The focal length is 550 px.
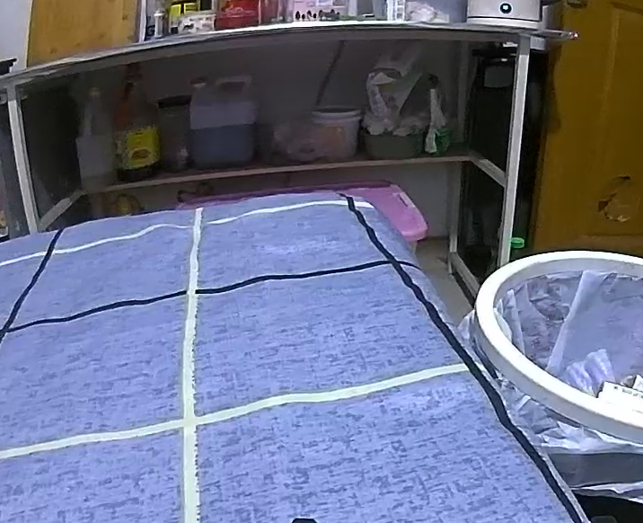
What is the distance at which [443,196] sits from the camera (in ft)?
5.152

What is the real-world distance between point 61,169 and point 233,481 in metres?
1.206

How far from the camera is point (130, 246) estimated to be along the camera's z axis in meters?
0.530

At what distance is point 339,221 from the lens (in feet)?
1.759

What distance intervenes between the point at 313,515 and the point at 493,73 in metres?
1.340

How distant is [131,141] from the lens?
4.213ft

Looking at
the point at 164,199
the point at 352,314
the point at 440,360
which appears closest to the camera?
the point at 440,360

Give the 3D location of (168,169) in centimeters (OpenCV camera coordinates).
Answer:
(-39.1, -24.1, 135.5)

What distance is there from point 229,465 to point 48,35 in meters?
1.401

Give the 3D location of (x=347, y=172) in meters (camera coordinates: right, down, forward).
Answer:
(0.058, -0.222, 1.380)

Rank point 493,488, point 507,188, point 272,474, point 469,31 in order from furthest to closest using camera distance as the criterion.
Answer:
point 507,188 → point 469,31 → point 272,474 → point 493,488

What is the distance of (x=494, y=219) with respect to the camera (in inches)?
51.92

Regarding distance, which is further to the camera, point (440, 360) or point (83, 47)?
point (83, 47)

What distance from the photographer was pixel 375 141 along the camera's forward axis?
1.329 meters

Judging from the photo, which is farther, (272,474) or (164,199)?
(164,199)

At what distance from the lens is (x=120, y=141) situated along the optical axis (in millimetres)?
1286

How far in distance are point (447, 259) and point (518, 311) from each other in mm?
1217

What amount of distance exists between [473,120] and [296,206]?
3.100ft

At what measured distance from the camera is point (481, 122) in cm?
133.9

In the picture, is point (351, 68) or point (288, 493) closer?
point (288, 493)

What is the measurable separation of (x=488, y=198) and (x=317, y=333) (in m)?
1.095

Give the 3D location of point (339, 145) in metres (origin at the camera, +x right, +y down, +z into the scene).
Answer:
(0.033, -0.283, 1.328)

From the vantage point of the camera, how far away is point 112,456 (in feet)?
0.850
